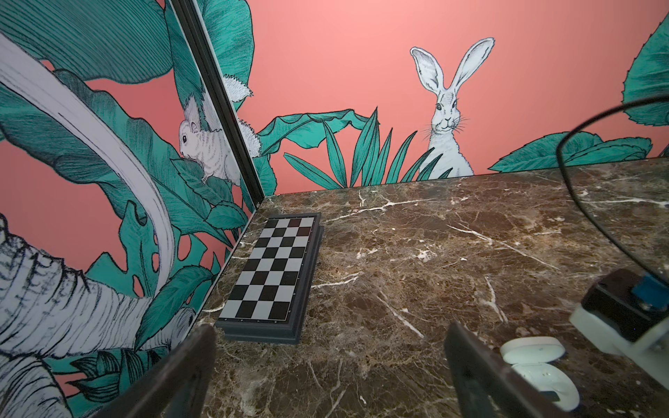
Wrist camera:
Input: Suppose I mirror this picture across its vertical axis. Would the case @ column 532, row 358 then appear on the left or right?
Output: left
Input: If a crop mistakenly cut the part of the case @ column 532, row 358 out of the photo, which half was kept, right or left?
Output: left
